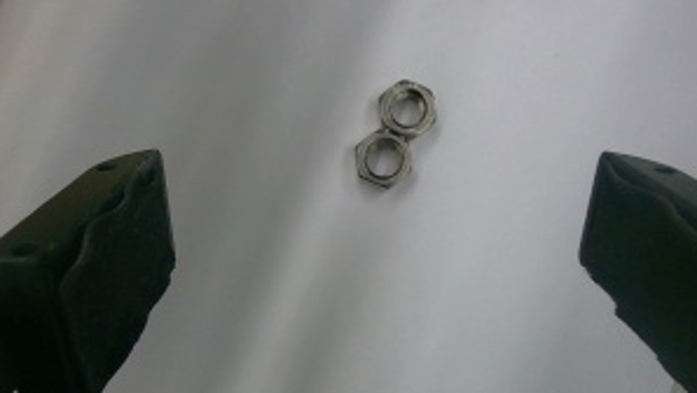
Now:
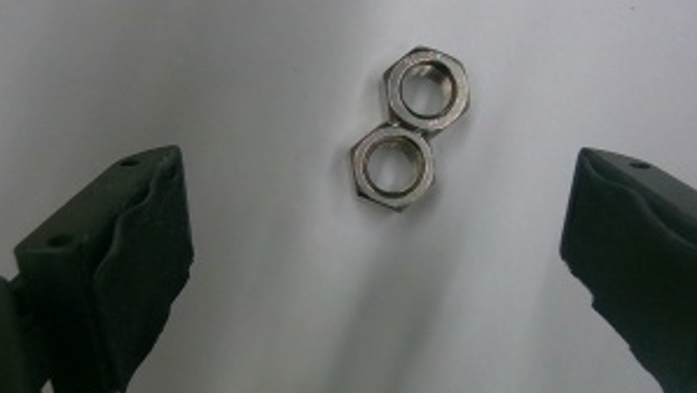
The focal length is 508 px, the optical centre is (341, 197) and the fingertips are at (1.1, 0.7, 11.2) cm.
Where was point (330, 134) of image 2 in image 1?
[342, 135]
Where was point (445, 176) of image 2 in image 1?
[420, 167]
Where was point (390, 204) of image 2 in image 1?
[382, 183]
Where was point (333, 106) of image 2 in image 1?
[343, 117]
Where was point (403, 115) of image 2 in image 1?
[391, 125]
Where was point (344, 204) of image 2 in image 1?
[351, 184]
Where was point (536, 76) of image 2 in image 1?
[485, 99]
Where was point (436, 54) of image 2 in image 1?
[414, 85]
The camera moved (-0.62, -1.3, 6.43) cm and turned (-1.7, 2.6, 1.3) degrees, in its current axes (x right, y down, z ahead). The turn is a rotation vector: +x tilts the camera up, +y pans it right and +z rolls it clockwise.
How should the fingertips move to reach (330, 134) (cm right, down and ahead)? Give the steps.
Same point in image 1: (342, 135)
Lens distortion: small, but the parallax is too slight for a reliable depth
Depth by eye ≈ 13.5 cm
Right of the camera = (x - centre x) * depth / focal length = (330 - 341) * 13.5 / 508 = -0.3 cm
Down from the camera = (y - centre y) * depth / focal length = (134 - 197) * 13.5 / 508 = -1.7 cm
From the fingertips = (right, down, depth) - fingertips = (-0.3, -1.7, 13.5) - (1.1, 0.7, 11.2) = (-1.4, -2.4, 2.3) cm
Between the fingers? no
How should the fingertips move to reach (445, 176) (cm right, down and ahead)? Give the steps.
Same point in image 1: (420, 167)
Lens distortion: small
Without the rotation = (420, 167) rotated by (1.7, -2.6, -1.3) degrees = (396, 151)
Shift in x = 396 - 445 = -49 px
Pixels from centre = 396 - 341 = 55 px
Depth = (focal length * move right - pixels from centre * move ahead) / shift = (508 * (-0.62) - 55 * 6.43) / (-49) = (-314.96 - 353.65) / (-49) = -668.61 / (-49) = 13.6 cm
Right of the camera = (x - centre x) * depth / focal length = (445 - 341) * 13.6 / 508 = 2.8 cm
Down from the camera = (y - centre y) * depth / focal length = (176 - 197) * 13.6 / 508 = -0.6 cm
From the fingertips = (right, down, depth) - fingertips = (2.8, -0.6, 13.6) - (1.1, 0.7, 11.2) = (1.7, -1.3, 2.4) cm
Between the fingers? no
